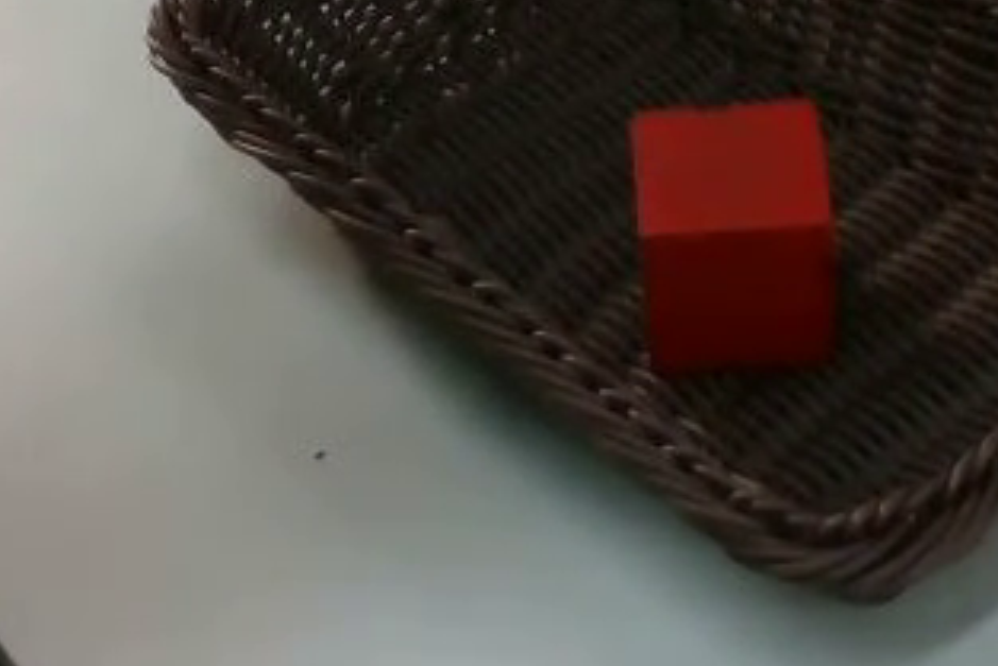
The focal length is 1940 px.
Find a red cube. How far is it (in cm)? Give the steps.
Position in the image: (734, 180)
Opposite edges: (727, 108), (746, 366)
Size in pixels = √((746 − 727)² + (366 − 108)²) = 259 px
Real size ≈ 6.7 cm
Distance = focal length × real size / size in pixels = 1940 × 6.7 / 259 = 50.2 cm
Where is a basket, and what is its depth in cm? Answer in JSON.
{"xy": [435, 43], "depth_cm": 60.8}
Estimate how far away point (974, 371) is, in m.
0.508
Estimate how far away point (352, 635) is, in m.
0.476
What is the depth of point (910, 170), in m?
0.563
